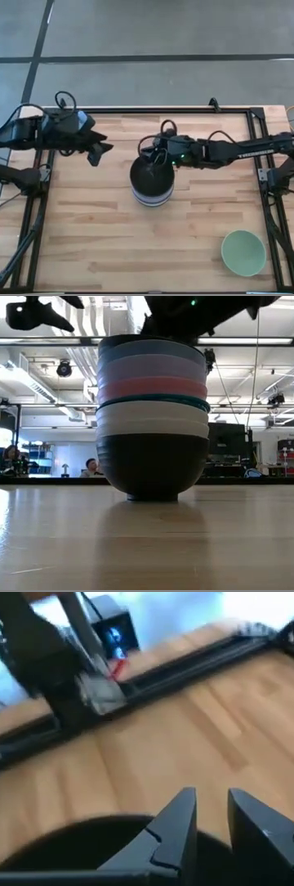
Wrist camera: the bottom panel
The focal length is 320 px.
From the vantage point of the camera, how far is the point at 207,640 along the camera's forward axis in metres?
0.616

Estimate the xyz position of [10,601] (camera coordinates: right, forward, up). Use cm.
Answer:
(-16.5, 41.6, 16.8)

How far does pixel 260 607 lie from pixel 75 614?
1.783 m

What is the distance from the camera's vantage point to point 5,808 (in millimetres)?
455

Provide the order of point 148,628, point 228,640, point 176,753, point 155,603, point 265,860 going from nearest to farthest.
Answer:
point 265,860, point 176,753, point 228,640, point 148,628, point 155,603

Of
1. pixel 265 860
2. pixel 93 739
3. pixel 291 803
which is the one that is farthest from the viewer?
pixel 93 739

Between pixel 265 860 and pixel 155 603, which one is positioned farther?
pixel 155 603

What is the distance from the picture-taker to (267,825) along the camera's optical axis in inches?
2.90

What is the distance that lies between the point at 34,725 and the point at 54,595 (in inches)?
37.85

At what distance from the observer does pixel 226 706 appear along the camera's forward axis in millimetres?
474

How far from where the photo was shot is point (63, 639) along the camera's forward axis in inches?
17.33

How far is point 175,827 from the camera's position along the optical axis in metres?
0.074

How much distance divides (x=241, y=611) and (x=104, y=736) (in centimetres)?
250.9

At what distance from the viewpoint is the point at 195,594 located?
10.211 feet

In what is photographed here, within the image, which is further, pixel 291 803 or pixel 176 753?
pixel 176 753

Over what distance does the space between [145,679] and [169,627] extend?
7.659 ft

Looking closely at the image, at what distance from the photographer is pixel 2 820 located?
438mm

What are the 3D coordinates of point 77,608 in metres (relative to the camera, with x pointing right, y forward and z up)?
(-0.292, 1.432, 0.558)

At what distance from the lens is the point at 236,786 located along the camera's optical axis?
0.368 m

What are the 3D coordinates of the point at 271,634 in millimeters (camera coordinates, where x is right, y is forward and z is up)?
(221, 547, 186)

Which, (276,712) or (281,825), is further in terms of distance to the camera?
(276,712)

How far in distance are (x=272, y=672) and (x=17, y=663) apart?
1.229ft
